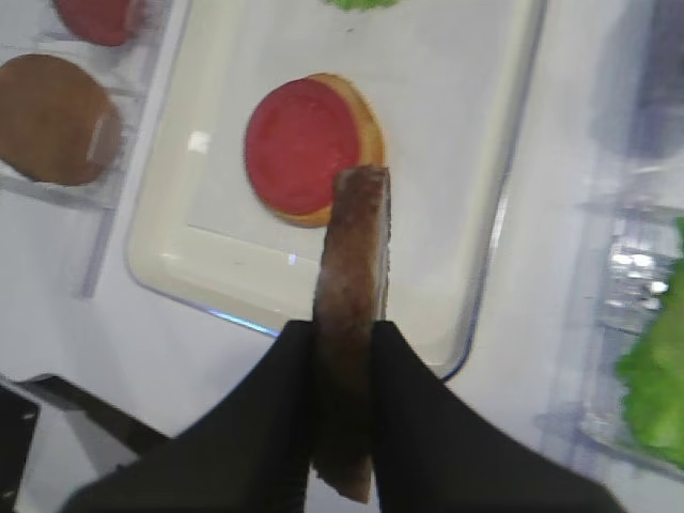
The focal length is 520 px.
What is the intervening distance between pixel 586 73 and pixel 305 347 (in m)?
0.25

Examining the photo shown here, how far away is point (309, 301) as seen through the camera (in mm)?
325

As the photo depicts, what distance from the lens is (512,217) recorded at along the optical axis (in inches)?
11.04

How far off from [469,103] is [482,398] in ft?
0.54

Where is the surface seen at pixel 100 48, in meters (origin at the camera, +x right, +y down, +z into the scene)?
(-0.212, -0.167, 0.458)

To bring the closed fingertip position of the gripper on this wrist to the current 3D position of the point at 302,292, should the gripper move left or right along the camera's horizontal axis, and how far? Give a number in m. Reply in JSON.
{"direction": "left", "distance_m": 0.026}

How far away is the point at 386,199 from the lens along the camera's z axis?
12.5cm

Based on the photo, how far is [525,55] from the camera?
29.2cm

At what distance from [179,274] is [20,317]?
182 mm

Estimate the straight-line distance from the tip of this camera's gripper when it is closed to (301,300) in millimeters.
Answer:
210

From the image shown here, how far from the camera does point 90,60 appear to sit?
46.2 centimetres

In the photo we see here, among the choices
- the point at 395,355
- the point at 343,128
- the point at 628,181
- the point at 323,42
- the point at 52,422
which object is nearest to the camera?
the point at 395,355

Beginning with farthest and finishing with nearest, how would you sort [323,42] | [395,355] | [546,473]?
[323,42] > [395,355] > [546,473]

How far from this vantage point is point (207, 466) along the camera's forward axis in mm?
62

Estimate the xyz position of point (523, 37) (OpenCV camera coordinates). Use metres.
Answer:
(0.100, -0.114, 0.295)

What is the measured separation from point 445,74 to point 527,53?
0.152ft

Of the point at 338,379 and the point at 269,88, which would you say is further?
the point at 269,88

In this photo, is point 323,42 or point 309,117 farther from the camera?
point 323,42

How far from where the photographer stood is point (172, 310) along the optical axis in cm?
37.5

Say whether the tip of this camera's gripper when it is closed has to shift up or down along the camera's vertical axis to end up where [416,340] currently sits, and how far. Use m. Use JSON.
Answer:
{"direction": "down", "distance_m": 0.022}

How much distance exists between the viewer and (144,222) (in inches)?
14.97

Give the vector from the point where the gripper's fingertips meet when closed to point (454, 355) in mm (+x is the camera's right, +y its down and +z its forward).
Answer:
(58, 27, 154)

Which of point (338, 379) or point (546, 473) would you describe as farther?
point (338, 379)

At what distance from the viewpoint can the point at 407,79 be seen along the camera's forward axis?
0.32 metres

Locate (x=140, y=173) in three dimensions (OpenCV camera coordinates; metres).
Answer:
(-0.162, -0.053, 0.414)

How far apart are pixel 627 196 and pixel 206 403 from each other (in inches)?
10.98

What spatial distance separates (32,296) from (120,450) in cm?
16.5
